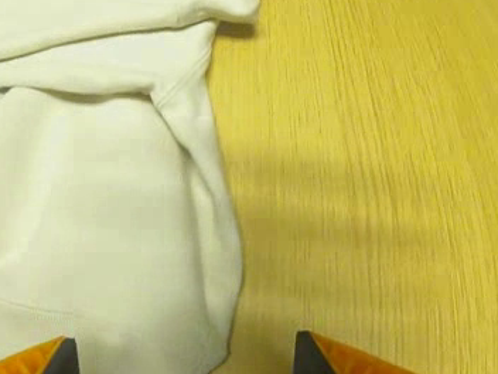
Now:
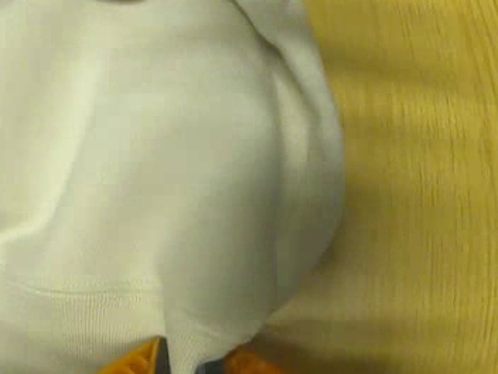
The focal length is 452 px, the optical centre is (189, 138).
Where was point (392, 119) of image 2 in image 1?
[273, 197]
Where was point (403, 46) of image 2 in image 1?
[289, 143]
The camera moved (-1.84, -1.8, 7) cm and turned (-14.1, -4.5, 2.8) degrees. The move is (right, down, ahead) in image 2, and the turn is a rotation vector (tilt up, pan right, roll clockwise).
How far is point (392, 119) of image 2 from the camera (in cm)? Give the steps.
Match in image 1: (273, 197)
Lens distortion: too large to triangulate
Depth by eye ≈ 17.6 cm
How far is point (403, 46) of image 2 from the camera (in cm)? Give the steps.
Match in image 1: (289, 143)
Lens distortion: too large to triangulate
Depth by eye ≈ 18.7 cm
